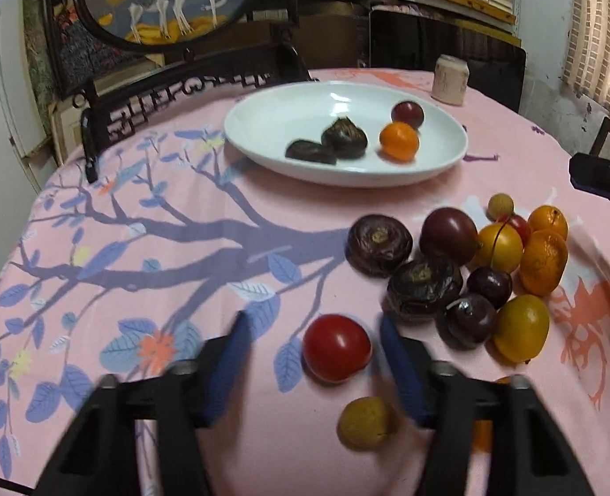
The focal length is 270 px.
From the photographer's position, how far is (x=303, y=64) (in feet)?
1.263

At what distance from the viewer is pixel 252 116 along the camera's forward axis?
28.2cm

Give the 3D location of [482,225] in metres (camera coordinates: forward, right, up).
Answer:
(0.185, 0.143, 0.018)

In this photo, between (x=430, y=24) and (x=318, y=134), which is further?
(x=430, y=24)

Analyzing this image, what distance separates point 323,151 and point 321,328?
138 millimetres

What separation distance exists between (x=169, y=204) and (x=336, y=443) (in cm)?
21.5

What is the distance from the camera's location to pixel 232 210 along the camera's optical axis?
201mm

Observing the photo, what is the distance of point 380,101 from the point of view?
324mm

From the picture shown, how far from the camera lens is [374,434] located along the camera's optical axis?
8.6cm

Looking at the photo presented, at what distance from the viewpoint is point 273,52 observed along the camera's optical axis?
1.244ft

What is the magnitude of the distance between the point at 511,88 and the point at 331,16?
3.853 feet

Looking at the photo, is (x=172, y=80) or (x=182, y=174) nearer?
(x=182, y=174)

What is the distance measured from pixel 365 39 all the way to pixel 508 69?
3.379 feet

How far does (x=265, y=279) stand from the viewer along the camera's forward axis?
0.160 m

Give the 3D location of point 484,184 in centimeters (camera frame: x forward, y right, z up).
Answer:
(22.2, 17.9, 6.3)

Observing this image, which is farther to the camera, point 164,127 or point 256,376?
point 164,127

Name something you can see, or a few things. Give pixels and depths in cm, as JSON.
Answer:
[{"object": "pale drink can", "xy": [450, 80], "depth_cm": 36.0}, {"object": "tan lychee", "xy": [366, 423], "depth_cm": 8.8}, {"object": "round red fruit", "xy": [336, 348], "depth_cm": 10.8}, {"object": "white oval plate", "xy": [269, 120], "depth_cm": 29.4}]

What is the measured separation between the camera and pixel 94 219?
213mm
